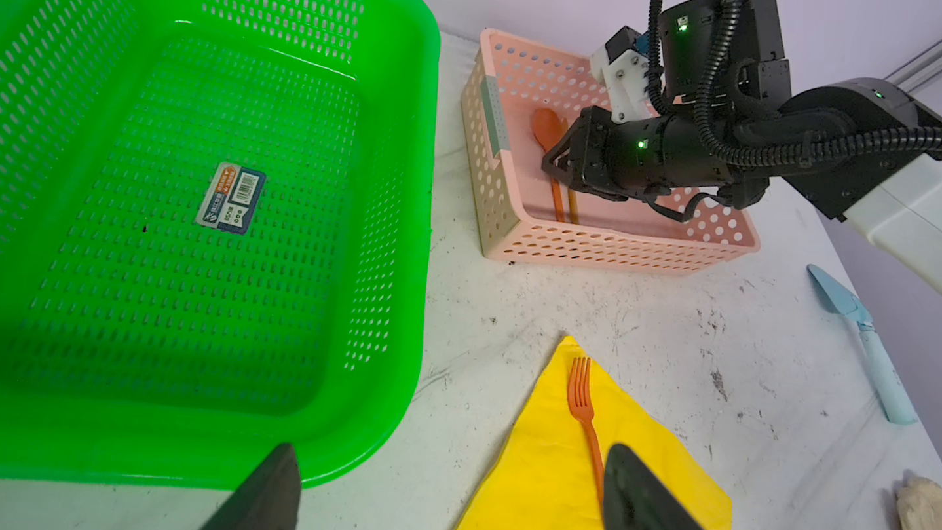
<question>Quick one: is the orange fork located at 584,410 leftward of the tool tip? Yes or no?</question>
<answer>No</answer>
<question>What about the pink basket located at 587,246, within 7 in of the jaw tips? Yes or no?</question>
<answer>No</answer>
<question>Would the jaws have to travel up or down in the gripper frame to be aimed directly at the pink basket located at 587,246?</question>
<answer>Down</answer>
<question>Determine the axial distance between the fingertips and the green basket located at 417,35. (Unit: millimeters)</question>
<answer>346 mm</answer>
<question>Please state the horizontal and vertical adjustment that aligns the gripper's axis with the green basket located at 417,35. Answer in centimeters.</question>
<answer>Left: 2.9 cm, up: 4.8 cm</answer>
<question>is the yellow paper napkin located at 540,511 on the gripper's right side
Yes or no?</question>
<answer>Yes</answer>
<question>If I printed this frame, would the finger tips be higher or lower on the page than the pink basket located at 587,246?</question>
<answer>Lower</answer>
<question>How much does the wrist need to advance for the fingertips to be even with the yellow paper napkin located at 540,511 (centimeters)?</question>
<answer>13.6 cm</answer>
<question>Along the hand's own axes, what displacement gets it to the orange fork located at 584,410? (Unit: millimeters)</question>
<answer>Right: 111 mm, down: 214 mm, forward: 202 mm</answer>
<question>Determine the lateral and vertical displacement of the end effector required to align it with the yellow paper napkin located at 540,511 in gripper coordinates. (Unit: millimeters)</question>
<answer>Right: 64 mm, down: 234 mm</answer>
